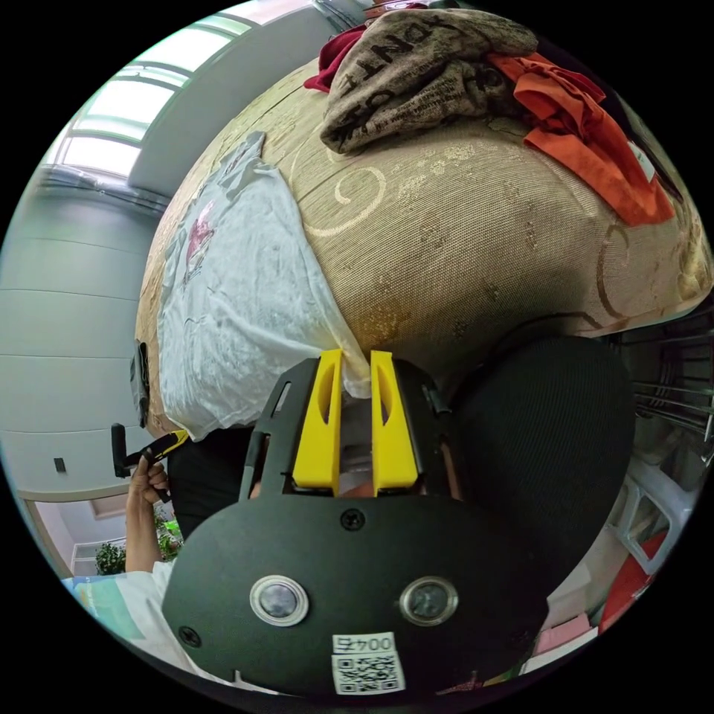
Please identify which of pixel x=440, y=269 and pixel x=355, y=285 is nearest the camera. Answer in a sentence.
That's pixel x=440, y=269.
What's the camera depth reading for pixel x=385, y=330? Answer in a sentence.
Its depth is about 221 millimetres.
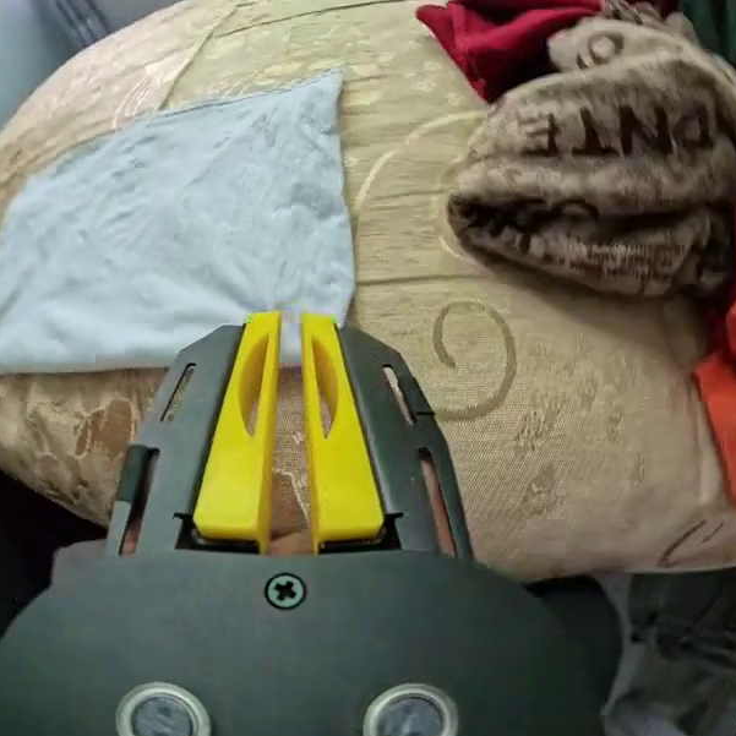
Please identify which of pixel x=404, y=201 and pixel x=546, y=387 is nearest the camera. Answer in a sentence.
That's pixel x=546, y=387.
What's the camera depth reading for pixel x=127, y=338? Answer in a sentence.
Its depth is about 305 millimetres.
